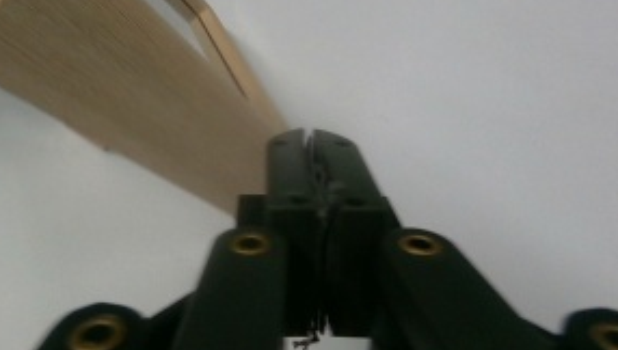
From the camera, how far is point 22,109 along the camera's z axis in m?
0.216

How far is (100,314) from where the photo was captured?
58 millimetres

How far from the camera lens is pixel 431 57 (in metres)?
0.221

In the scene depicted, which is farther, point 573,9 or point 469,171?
point 573,9

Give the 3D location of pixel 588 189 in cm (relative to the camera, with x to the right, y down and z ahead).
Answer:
(10.0, 0.5, 18.0)

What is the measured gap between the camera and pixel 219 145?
109 millimetres

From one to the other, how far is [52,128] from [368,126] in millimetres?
144

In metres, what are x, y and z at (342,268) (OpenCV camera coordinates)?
(0.005, 0.015, 0.079)

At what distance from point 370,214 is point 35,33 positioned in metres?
0.067

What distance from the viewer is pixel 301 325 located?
82mm

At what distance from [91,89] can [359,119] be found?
12.9 centimetres

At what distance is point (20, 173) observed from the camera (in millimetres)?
194

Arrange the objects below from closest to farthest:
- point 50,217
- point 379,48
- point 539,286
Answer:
point 539,286 < point 50,217 < point 379,48

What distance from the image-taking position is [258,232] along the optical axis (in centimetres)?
7.4

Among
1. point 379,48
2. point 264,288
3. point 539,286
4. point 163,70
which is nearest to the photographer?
point 264,288

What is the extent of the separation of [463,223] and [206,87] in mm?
111

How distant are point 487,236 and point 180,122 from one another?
0.115 meters

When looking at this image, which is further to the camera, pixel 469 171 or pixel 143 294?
pixel 469 171

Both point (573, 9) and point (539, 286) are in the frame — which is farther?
point (573, 9)

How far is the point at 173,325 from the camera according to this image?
0.212ft

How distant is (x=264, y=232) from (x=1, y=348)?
0.137 m

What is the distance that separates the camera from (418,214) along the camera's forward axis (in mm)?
176

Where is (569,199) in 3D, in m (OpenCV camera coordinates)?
(0.092, 0.009, 0.177)
